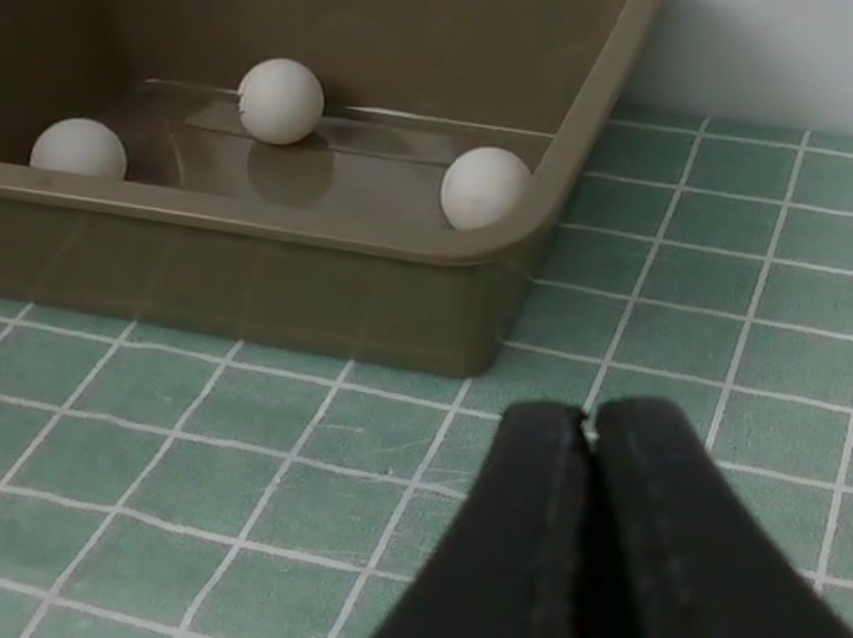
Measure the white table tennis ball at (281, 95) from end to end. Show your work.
Real size ≈ 4.0 cm
Endpoints: (281, 59), (281, 144)
Size in the image = 144 - 59 = 85 px
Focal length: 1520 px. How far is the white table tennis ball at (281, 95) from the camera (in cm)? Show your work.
Distance from the camera = focal length × real size / size in the image = 1520 × 4.0 / 85 = 71.5 cm
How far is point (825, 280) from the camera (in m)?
0.64
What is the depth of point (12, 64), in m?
0.70
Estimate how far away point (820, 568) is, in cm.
50.9
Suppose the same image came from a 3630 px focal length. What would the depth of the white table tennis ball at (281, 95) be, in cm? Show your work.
Distance from the camera = focal length × real size / size in the image = 3630 × 4.0 / 85 = 170.8 cm
